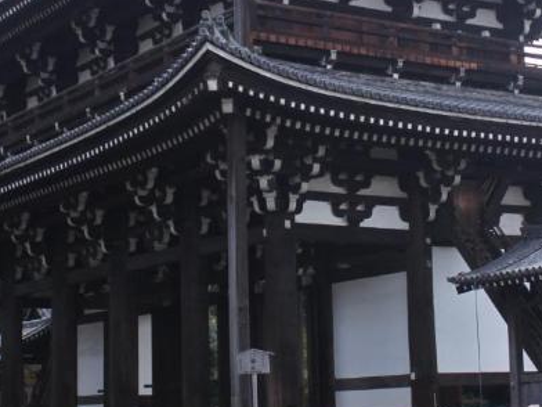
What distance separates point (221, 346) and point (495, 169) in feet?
26.3

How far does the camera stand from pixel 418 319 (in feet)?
71.9

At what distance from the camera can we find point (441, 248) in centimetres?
2312

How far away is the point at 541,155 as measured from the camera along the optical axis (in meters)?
22.3

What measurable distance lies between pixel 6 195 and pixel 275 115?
887cm

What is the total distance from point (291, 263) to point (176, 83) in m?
3.94

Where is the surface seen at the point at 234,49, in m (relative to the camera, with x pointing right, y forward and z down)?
(-0.54, 18.08, -2.29)

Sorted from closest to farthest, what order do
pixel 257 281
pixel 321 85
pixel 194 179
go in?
pixel 321 85 < pixel 194 179 < pixel 257 281

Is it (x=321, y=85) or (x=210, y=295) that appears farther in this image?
(x=210, y=295)

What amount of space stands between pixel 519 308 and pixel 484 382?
2306 millimetres

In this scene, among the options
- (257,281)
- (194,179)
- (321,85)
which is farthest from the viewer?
(257,281)

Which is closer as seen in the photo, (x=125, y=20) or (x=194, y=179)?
(x=194, y=179)

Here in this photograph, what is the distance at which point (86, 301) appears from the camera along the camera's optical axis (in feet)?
104

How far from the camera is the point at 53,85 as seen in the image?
30138mm

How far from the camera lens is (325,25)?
877 inches

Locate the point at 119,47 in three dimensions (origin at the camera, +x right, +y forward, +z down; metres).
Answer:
(-3.40, 27.57, -3.51)

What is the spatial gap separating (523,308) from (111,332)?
8594 mm

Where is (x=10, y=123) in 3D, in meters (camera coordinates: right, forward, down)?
(-6.19, 29.35, -1.90)

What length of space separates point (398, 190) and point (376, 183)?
0.49 metres

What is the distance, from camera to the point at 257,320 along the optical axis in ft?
90.9

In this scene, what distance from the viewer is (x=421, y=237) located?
22.3 m

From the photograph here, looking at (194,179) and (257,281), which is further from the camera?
(257,281)

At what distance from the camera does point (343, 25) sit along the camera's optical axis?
22550 mm
